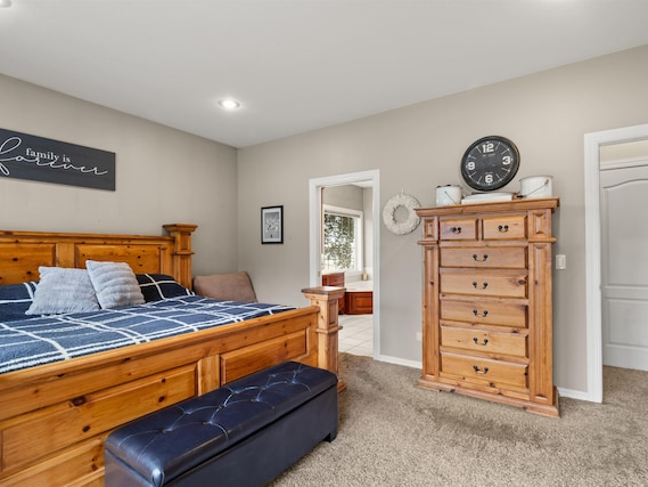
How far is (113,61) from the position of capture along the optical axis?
8.72 ft

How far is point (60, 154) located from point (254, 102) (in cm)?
176

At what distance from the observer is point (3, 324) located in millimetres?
2161

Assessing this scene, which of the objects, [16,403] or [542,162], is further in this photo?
[542,162]

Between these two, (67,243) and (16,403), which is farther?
(67,243)

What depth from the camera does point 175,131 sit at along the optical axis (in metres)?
4.11

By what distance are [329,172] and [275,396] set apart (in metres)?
2.73

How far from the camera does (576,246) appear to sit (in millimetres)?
2584

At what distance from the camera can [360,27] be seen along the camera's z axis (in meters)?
2.24

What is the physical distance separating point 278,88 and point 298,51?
605 millimetres

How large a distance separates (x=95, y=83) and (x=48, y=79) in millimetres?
332

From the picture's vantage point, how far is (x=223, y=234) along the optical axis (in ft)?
15.2

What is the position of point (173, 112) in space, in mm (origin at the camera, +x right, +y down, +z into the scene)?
(-1516, -1324, 3613)

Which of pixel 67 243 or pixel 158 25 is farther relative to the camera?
pixel 67 243

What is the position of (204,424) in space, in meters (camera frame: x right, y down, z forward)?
(-0.49, 0.75, 1.47)

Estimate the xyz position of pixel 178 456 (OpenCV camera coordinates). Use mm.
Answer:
(-520, 763, 1278)

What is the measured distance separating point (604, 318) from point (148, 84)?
15.6ft

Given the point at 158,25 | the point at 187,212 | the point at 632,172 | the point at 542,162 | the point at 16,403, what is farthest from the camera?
the point at 187,212

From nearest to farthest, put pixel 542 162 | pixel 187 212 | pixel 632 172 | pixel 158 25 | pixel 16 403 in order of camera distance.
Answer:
pixel 16 403 < pixel 158 25 < pixel 542 162 < pixel 632 172 < pixel 187 212

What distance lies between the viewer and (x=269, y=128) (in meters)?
4.06

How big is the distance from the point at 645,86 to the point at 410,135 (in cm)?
174

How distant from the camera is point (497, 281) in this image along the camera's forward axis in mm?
2543

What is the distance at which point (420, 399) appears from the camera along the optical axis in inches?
104
